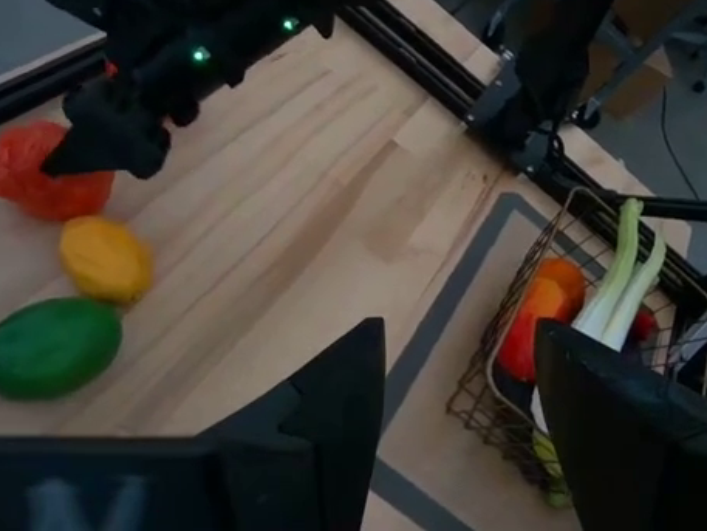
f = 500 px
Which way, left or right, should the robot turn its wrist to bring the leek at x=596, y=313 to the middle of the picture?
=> right
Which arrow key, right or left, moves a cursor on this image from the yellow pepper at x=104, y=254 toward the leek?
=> right
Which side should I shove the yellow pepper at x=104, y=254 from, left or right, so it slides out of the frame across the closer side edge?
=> right
